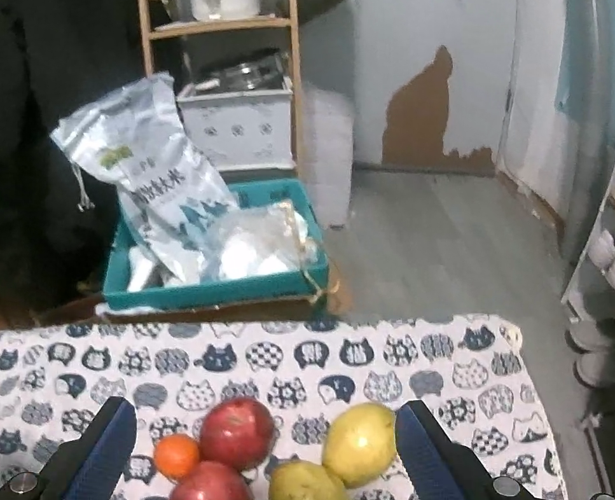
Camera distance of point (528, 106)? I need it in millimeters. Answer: Roughly 1448 mm
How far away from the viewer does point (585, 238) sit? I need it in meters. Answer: Roughly 1.14 m
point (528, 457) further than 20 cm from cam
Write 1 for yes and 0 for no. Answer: 1
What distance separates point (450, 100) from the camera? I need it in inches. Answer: Roughly 61 in
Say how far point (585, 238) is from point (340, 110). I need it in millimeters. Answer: Roughly 945 mm
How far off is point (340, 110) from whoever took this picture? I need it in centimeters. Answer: Roughly 109 cm
